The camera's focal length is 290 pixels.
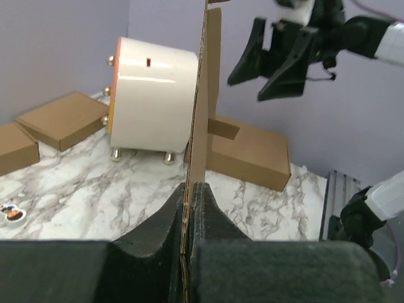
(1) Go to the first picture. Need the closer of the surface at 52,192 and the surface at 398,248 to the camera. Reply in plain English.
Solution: The closer one is the surface at 52,192.
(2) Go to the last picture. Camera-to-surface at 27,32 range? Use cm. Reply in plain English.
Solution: Looks like 63.0 cm.
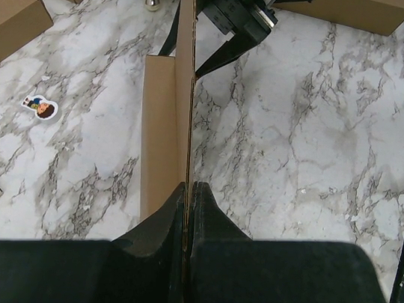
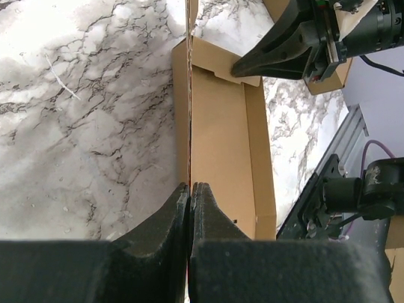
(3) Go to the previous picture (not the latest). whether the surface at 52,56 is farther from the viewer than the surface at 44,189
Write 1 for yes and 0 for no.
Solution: 1
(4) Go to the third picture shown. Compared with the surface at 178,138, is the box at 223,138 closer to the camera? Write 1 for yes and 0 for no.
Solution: 0
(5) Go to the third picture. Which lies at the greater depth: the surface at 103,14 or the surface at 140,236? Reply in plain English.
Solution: Farther: the surface at 103,14
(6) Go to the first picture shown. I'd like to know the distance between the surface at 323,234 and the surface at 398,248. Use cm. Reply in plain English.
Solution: Just about 19.0 cm.
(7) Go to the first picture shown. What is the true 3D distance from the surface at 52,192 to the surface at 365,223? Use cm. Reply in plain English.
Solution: The distance is about 60.4 cm.
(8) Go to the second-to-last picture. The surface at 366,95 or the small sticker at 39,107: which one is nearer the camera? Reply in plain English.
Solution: The small sticker at 39,107, by the look of it.
